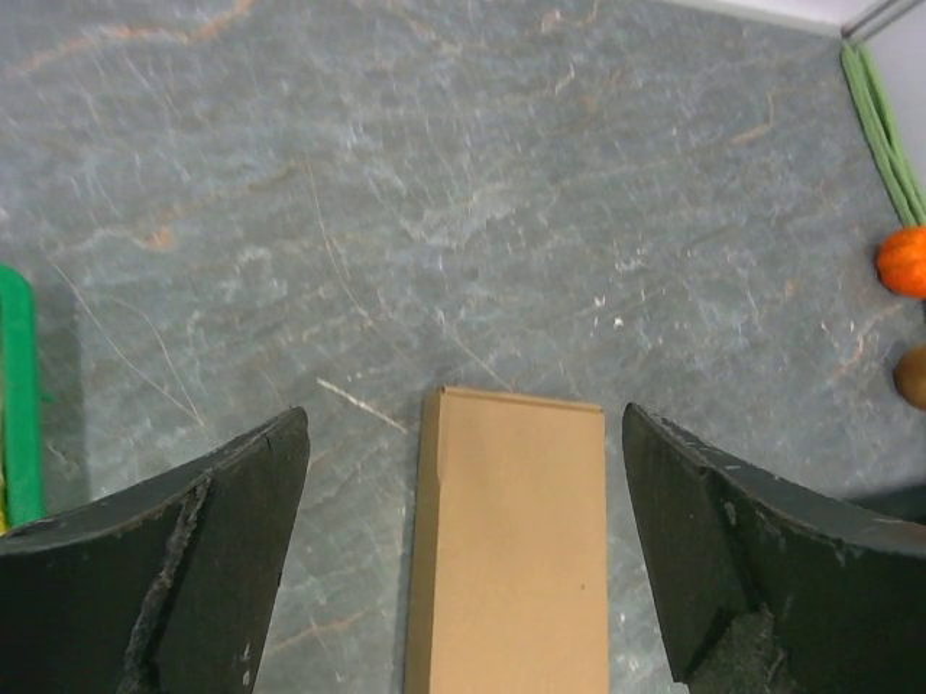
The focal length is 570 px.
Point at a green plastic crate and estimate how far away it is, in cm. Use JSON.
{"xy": [20, 430], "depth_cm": 25.9}
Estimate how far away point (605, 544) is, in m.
0.397
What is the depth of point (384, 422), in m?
0.387
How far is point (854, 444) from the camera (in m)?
0.569
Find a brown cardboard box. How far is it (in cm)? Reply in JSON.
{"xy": [510, 555], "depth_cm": 36.5}
